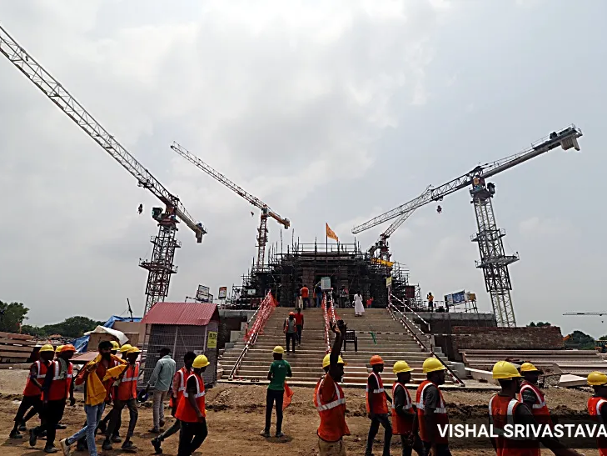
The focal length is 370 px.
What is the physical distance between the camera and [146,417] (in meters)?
8.28

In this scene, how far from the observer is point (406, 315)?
23.0 metres

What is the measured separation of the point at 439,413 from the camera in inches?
170

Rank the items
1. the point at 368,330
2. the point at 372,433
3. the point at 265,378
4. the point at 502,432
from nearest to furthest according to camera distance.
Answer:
1. the point at 502,432
2. the point at 372,433
3. the point at 265,378
4. the point at 368,330

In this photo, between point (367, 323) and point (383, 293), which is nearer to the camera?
point (367, 323)

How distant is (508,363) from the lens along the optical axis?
396 cm

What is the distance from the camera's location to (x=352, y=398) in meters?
10.5

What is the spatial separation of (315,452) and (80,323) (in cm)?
8435

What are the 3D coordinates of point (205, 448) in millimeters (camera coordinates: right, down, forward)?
(-1634, 3680, 6179)

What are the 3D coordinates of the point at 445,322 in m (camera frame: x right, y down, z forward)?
(9.65, 6.42, 25.23)

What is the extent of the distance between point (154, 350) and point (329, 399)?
26.6ft

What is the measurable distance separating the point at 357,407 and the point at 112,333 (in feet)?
44.9

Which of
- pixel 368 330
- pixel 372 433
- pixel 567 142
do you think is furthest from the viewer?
pixel 567 142

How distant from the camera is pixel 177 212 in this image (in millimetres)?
60667

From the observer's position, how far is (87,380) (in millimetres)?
5387

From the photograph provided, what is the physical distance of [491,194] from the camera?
48.2 m

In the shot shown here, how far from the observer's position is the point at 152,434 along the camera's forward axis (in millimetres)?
6974

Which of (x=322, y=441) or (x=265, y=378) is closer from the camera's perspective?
(x=322, y=441)

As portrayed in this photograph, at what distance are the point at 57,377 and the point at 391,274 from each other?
114 feet

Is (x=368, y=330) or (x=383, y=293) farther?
(x=383, y=293)

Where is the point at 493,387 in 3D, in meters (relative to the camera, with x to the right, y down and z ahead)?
(6.41, 5.39, 12.57)

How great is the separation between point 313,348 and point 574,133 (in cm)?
4343

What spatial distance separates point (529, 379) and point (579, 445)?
2775 mm
